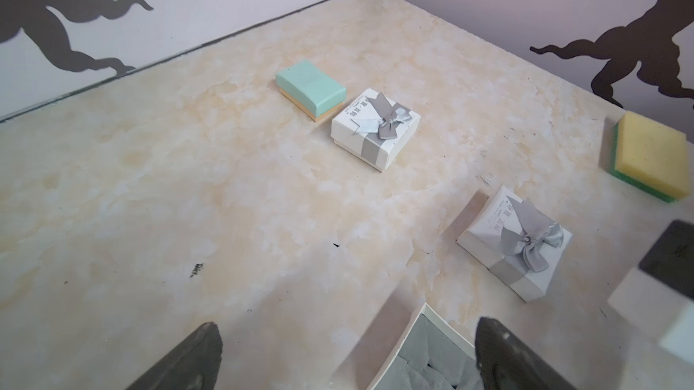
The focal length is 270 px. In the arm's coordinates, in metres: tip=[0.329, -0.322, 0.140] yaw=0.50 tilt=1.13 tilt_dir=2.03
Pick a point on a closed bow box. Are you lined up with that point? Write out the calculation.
Closed bow box: at (375, 128)
Going straight down, the gripper lands at: (333, 372)
Gap right in the image ≈ 0.039 m
Gap up in the image ≈ 0.203 m
Image right, in the arm's axes = (cos(yaw), sin(yaw)) = (cos(0.50), sin(0.50)) = (0.878, 0.479)
Image up, in the arm's axes = (-sin(yaw), cos(yaw)) = (-0.479, 0.878)
Move = gap right × image right + gap up × image up = 0.039 × (0.878, 0.479) + 0.203 × (-0.479, 0.878) = (-0.063, 0.197) m
Target = tip + move = (0.329, -0.322) + (-0.063, 0.197) = (0.266, -0.125) m
Distance to move = √((-0.063)² + 0.197²) = 0.207 m
Lined up (within 0.02 m)? 0.207 ≥ 0.02, so no
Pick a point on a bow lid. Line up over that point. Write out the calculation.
Bow lid: at (514, 243)
Going straight down, the gripper lands at: (333, 372)
Gap right in the image ≈ 0.158 m
Gap up in the image ≈ 0.088 m
Image right, in the arm's axes = (cos(yaw), sin(yaw)) = (cos(0.50), sin(0.50)) = (0.878, 0.479)
Image up, in the arm's axes = (-sin(yaw), cos(yaw)) = (-0.479, 0.878)
Move = gap right × image right + gap up × image up = 0.158 × (0.878, 0.479) + 0.088 × (-0.479, 0.878) = (0.097, 0.153) m
Target = tip + move = (0.329, -0.322) + (0.097, 0.153) = (0.426, -0.169) m
Distance to move = √(0.097² + 0.153²) = 0.181 m
Lined up before moving (within 0.02 m)? 0.181 ≥ 0.02, so no
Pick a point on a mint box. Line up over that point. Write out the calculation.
Mint box: at (311, 88)
Going straight down, the gripper lands at: (333, 372)
Gap right in the image ≈ -0.034 m
Gap up in the image ≈ 0.274 m
Image right, in the arm's axes = (cos(yaw), sin(yaw)) = (cos(0.50), sin(0.50)) = (0.878, 0.479)
Image up, in the arm's axes = (-sin(yaw), cos(yaw)) = (-0.479, 0.878)
Move = gap right × image right + gap up × image up = -0.034 × (0.878, 0.479) + 0.274 × (-0.479, 0.878) = (-0.161, 0.224) m
Target = tip + move = (0.329, -0.322) + (-0.161, 0.224) = (0.168, -0.098) m
Distance to move = √((-0.161)² + 0.224²) = 0.276 m
Lined up before moving (within 0.02 m)? 0.276 ≥ 0.02, so no
